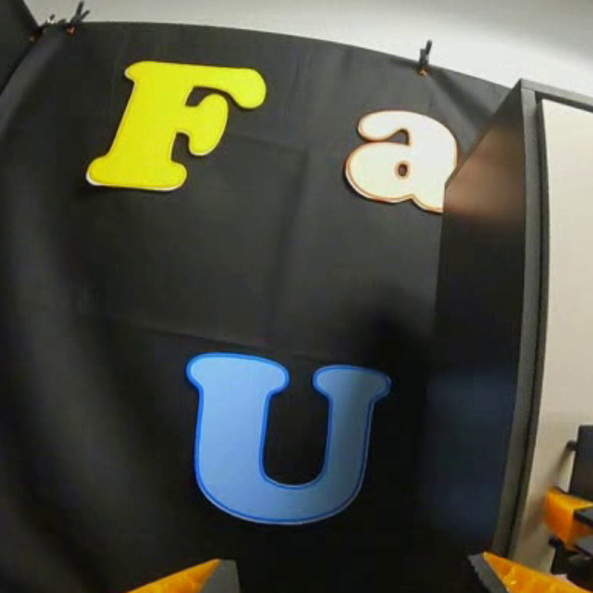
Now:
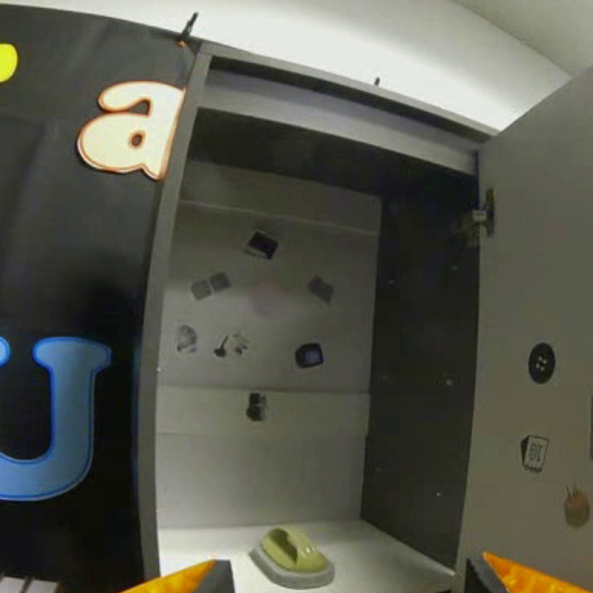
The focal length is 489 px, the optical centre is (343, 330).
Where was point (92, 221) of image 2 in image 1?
[370, 250]
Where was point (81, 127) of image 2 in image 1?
[346, 156]
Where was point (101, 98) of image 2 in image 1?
[360, 127]
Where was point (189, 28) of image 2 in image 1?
[425, 57]
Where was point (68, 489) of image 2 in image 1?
[332, 514]
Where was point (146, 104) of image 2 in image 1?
[404, 134]
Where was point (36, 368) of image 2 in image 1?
[314, 396]
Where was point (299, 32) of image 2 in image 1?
[523, 60]
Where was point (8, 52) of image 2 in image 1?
[253, 78]
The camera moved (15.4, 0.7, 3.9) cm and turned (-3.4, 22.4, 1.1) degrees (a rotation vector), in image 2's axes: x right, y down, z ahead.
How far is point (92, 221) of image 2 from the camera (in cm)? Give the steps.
Same point in image 1: (370, 250)
Lens distortion: too large to triangulate
Depth by eye ≈ 75.1 cm
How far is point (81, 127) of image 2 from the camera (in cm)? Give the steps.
Same point in image 1: (346, 156)
Lens distortion: too large to triangulate
Depth by eye ≈ 73.6 cm
